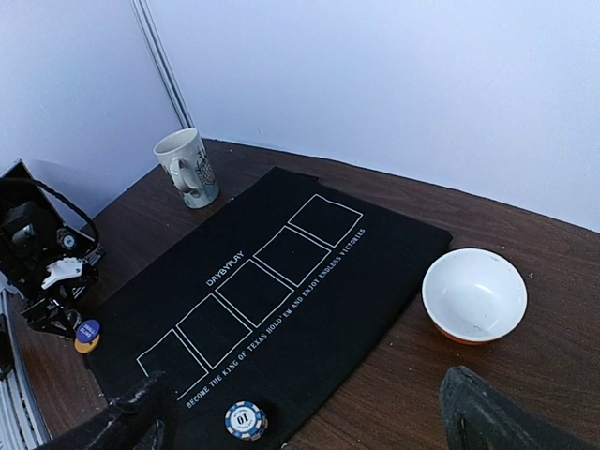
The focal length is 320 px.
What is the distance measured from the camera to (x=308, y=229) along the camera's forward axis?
19.10 inches

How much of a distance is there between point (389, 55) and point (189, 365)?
515mm

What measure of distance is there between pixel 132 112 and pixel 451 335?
895 mm

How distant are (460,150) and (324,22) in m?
0.299

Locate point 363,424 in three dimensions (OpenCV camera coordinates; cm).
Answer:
(5.9, 20.3, 27.3)

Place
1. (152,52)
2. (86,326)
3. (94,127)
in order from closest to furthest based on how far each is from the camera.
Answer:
(86,326), (94,127), (152,52)

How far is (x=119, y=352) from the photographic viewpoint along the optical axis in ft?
1.257

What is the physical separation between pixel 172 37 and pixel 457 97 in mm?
703

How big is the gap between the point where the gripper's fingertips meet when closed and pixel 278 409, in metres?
0.253

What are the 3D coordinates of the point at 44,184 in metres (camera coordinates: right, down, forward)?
(-0.652, -0.097, 0.610)

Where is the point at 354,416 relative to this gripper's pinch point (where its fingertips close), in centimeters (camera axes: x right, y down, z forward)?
(5.0, 14.3, 18.8)

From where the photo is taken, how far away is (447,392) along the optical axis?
0.087m

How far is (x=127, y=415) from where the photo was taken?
0.206 ft

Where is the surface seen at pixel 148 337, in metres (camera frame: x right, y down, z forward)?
(-0.222, 0.164, 0.396)

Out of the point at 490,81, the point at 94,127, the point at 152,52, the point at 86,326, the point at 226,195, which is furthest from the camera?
the point at 152,52

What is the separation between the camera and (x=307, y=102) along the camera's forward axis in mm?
582

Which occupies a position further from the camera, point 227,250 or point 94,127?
point 94,127

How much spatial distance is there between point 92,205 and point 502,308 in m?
0.929

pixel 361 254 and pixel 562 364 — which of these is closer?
pixel 562 364

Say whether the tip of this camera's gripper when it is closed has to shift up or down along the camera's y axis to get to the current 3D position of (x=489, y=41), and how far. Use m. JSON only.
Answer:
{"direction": "up", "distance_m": 0.289}

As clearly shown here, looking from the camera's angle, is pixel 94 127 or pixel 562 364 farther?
pixel 94 127

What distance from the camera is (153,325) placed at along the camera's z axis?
1.350 feet

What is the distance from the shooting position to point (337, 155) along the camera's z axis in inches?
24.53

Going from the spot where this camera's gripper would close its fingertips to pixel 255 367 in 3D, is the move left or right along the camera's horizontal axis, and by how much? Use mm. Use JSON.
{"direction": "left", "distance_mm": 58}

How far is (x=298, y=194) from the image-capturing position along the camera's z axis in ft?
1.789

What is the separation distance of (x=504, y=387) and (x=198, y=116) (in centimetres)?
92.4

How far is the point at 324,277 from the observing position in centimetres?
41.5
